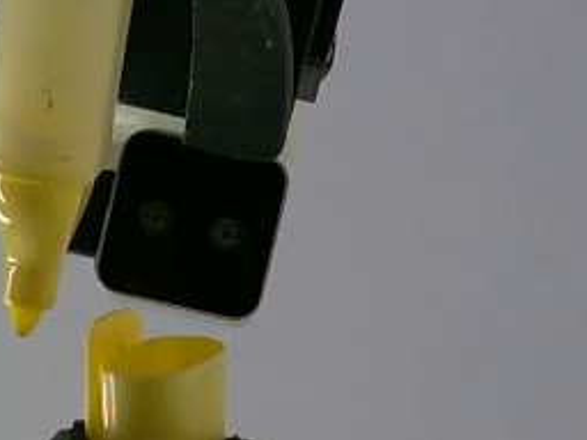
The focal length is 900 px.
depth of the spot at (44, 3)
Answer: 10.1cm
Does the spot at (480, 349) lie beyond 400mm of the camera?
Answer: yes
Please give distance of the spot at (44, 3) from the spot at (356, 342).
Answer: 61.7cm
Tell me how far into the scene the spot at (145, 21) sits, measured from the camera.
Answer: 18.7cm
